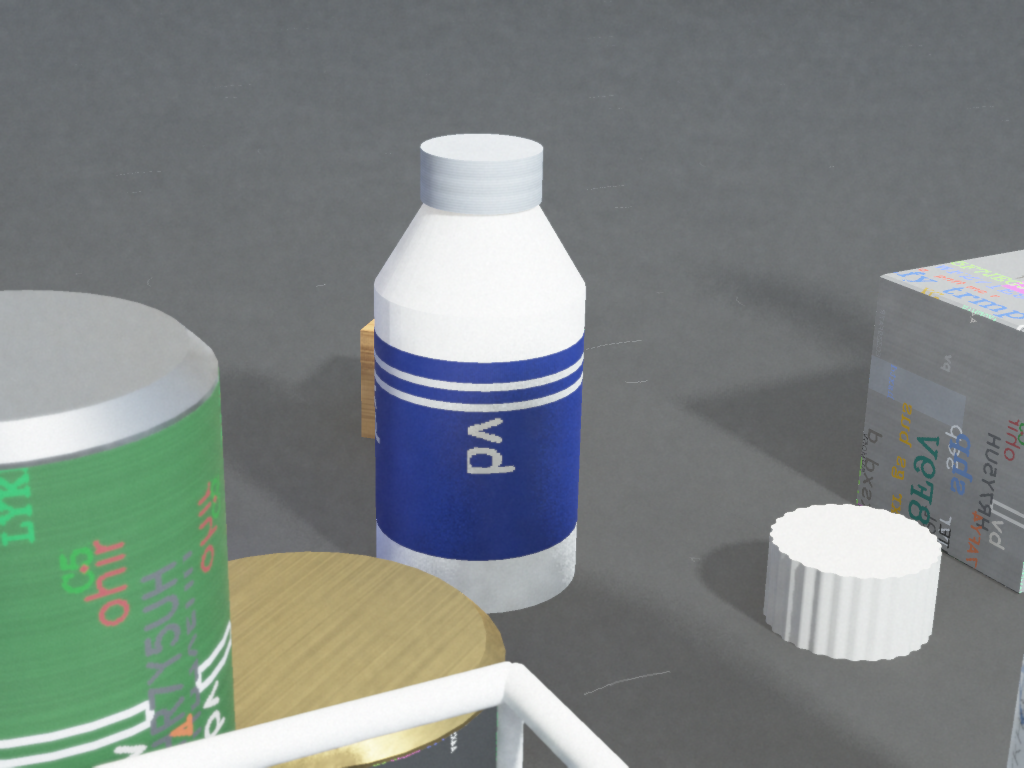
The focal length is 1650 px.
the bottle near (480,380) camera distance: 40 cm.
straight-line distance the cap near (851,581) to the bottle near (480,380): 10 cm.
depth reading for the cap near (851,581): 40 cm.
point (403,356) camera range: 40 cm.
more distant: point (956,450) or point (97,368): Point (956,450).
